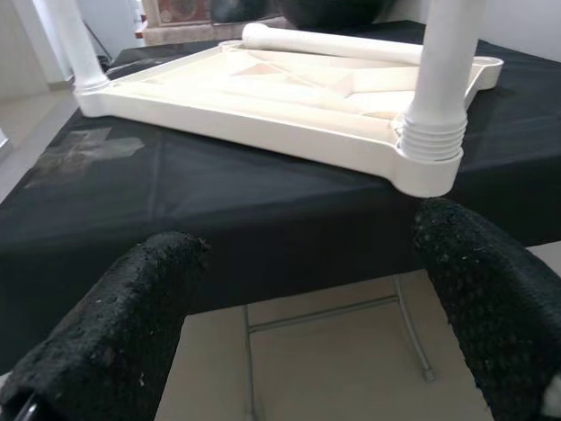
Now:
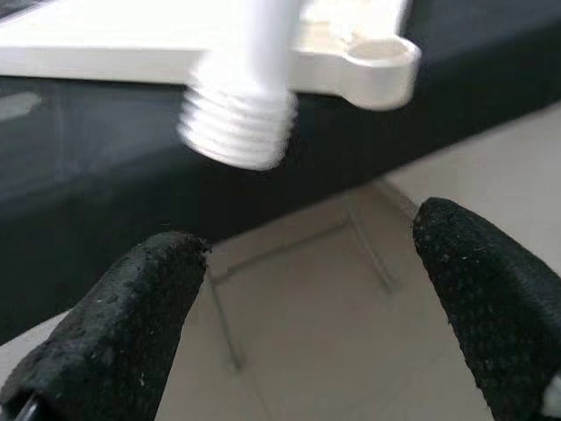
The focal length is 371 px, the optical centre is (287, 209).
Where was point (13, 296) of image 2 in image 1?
hidden
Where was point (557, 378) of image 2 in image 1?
on the gripper
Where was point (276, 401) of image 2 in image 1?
out of view
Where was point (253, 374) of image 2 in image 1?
out of view
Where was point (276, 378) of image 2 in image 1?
out of view
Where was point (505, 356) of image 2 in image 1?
on the gripper
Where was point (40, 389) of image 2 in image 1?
on the gripper
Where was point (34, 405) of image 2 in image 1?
on the gripper
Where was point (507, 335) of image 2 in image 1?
on the gripper
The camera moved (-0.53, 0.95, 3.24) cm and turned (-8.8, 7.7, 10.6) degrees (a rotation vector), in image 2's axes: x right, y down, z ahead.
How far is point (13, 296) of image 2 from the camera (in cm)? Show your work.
Same point in image 1: hidden, so can't triangulate
Depth by eye ≈ 28.9 cm
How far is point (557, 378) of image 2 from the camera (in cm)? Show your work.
Same point in image 1: it moves with the camera, so can't triangulate
Depth by eye ≈ 5.6 cm
